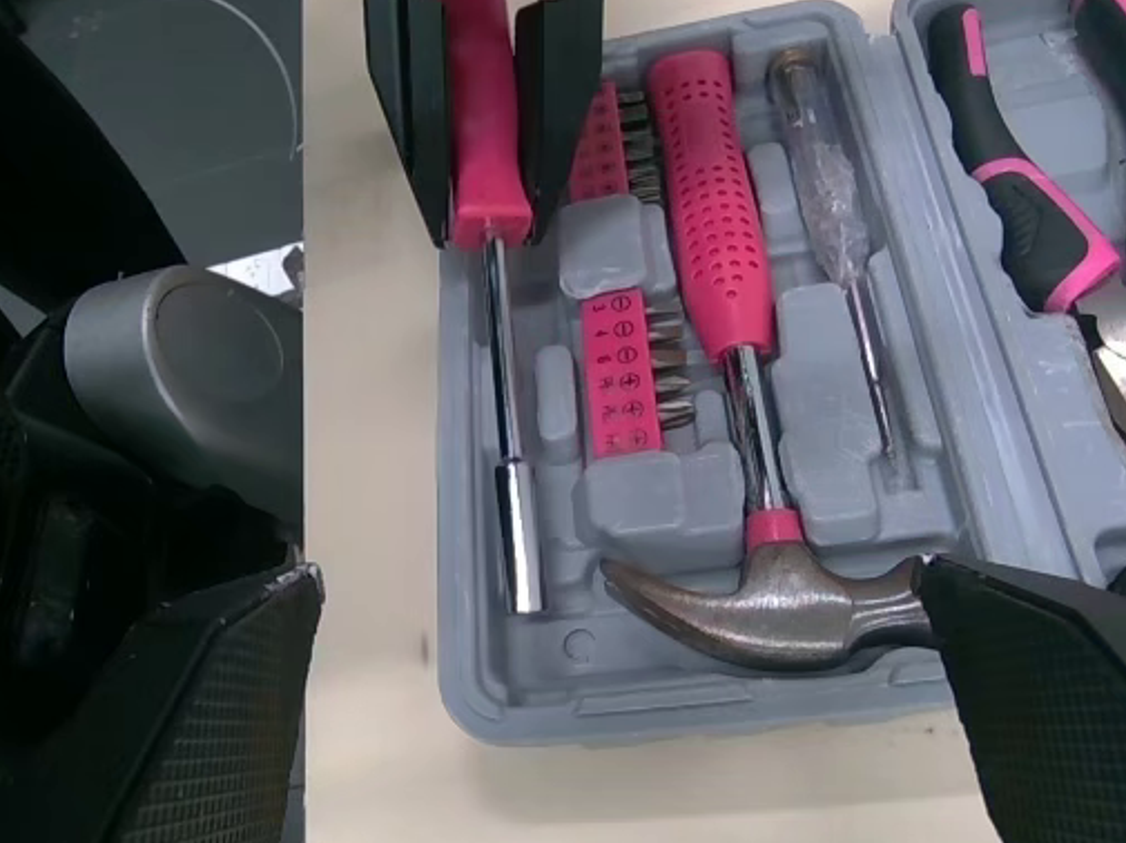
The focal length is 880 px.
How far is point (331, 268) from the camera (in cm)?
27.6
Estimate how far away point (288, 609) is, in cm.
9.0
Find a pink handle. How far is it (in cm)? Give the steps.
Location: (721, 255)
Opposite edges: (669, 212), (754, 198)
Span in the image = √((754 − 669)² + (212 − 198)²) = 86 px
True span ≈ 2.2 cm
Distance from the camera = focal length × true span ÷ span in the image = 880 × 2.2 ÷ 86 = 22.5 cm
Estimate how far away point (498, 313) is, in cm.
21.4
